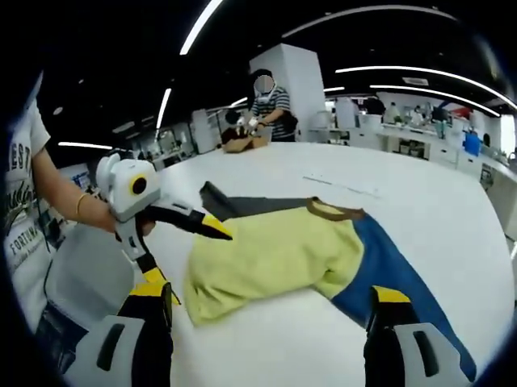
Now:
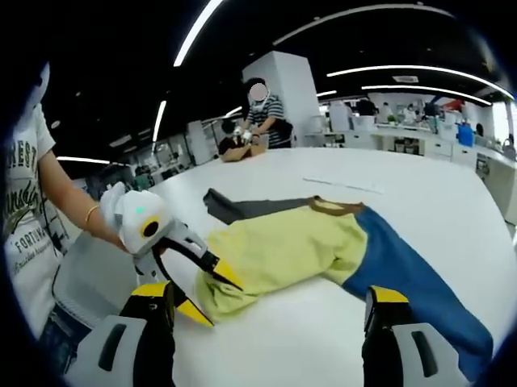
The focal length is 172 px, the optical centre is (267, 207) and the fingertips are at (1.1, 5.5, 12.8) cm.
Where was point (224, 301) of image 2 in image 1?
[208, 305]
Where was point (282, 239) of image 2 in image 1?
[275, 243]
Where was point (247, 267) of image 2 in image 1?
[237, 269]
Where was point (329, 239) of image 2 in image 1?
[324, 247]
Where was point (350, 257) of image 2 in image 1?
[343, 269]
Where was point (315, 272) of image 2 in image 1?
[305, 284]
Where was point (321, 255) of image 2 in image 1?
[313, 264]
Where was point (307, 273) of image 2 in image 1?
[296, 283]
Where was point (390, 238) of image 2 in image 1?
[387, 251]
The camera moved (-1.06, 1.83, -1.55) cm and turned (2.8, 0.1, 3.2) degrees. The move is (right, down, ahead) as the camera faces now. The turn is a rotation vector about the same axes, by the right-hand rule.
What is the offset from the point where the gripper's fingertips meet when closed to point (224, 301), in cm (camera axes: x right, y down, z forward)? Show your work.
Same point in image 1: (208, 305)
Lens distortion: too large to triangulate
Estimated depth: about 20.0 cm
Right of the camera: about -5.7 cm
Down from the camera: about 12.6 cm
From the fingertips = (right, down, depth) - fingertips = (-5.7, 12.6, 20.0) - (1.1, 5.5, 12.8) = (-6.8, 7.1, 7.2) cm
If I closed now, would that point be between the fingertips? no
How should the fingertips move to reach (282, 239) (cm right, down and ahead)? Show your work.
Same point in image 1: (275, 243)
Lens distortion: small
Corrected for the turn = (275, 243) rotated by (-2.8, -0.1, -3.2) degrees = (277, 251)
Disparity in y = 251 - 239 = 12 px
Pixels from centre = 251 - 207 = 44 px
Depth = (focal length * move down - pixels from centre * move ahead) / disparity = (172 * 1.83 - 44 * (-1.55)) / 12 = (314.76 - (-68.2)) / 12 = 382.96 / 12 = 31.9 cm
Right of the camera = (x - centre x) * depth / focal length = (282 - 267) * 31.9 / 172 = 2.8 cm
Down from the camera = (y - centre y) * depth / focal length = (239 - 207) * 31.9 / 172 = 5.9 cm
From the fingertips = (right, down, depth) - fingertips = (2.8, 5.9, 31.9) - (1.1, 5.5, 12.8) = (1.7, 0.4, 19.1) cm
If I closed now, would that point be between the fingertips? no
